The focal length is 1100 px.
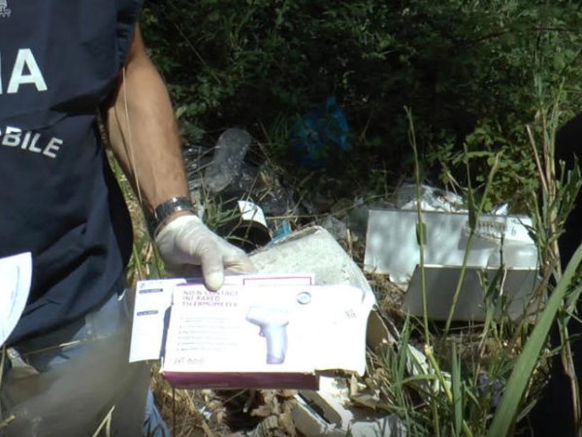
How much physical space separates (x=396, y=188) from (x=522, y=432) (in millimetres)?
1448

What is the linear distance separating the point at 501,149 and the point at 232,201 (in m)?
1.05

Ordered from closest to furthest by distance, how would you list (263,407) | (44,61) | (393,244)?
(44,61) < (263,407) < (393,244)

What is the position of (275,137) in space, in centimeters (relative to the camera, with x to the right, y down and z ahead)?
(-6, -31, 419)

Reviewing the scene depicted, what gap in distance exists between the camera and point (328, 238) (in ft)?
10.6

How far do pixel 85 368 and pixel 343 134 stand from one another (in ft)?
7.33

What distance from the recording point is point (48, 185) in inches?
75.1

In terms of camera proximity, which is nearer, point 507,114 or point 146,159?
point 146,159

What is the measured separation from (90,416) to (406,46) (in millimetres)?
2454

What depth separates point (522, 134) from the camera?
4104mm

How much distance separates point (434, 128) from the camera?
419 centimetres

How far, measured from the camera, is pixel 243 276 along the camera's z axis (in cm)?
184

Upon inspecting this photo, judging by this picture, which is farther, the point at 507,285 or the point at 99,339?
the point at 507,285

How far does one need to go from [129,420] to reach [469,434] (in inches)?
29.7

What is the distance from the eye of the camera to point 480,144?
4.14m

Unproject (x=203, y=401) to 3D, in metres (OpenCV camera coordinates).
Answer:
(-0.24, 0.50, 2.99)

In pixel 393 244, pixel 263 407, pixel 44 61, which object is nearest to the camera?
pixel 44 61

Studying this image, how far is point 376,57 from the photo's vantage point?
4.19 meters

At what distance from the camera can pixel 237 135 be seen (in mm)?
4190

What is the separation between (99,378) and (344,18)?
2.53 metres

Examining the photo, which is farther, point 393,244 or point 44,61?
point 393,244

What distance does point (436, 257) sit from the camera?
3.61 meters

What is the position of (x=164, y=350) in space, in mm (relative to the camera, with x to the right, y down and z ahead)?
(-206, 214, 1786)
